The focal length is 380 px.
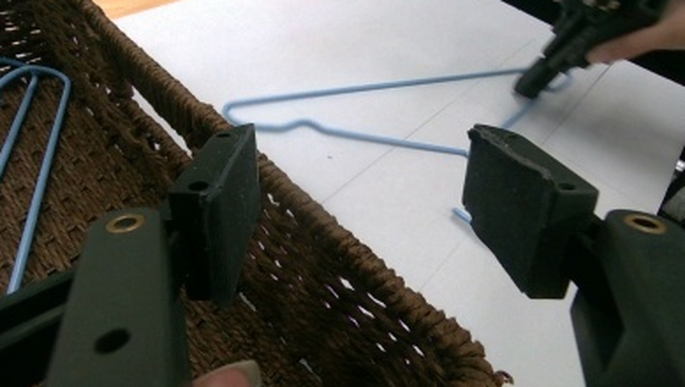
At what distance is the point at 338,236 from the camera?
0.424 ft

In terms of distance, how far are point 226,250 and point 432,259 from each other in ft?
0.668

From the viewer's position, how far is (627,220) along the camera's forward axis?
0.073 meters

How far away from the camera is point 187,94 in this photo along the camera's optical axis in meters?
0.167

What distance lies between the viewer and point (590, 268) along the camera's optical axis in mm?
75

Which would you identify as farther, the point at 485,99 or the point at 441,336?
the point at 485,99

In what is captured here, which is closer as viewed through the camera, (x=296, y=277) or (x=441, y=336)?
(x=441, y=336)

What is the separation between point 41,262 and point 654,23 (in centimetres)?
45.9

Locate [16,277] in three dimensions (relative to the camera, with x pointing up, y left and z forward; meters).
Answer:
(-0.046, 0.179, 0.205)

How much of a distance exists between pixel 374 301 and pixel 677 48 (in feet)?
1.127

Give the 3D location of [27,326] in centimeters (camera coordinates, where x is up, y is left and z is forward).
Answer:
(-2.2, 5.2, 6.2)

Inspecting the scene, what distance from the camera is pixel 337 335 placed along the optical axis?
159 mm

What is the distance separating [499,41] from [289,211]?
0.437m

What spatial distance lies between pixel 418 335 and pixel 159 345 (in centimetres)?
8.5

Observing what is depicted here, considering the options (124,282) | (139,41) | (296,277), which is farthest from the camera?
(139,41)

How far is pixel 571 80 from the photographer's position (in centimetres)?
44.2

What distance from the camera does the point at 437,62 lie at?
1.380ft

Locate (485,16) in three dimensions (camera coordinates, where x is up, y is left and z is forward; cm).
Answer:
(23.7, -19.1, 50.5)

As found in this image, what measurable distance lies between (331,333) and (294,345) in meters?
0.055

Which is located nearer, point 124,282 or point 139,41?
point 124,282

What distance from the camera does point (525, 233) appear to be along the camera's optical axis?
8.6cm

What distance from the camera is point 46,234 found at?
22.6 cm

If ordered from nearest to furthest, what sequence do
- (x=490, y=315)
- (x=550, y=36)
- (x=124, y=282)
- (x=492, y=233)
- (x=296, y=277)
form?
(x=124, y=282) < (x=492, y=233) < (x=296, y=277) < (x=490, y=315) < (x=550, y=36)
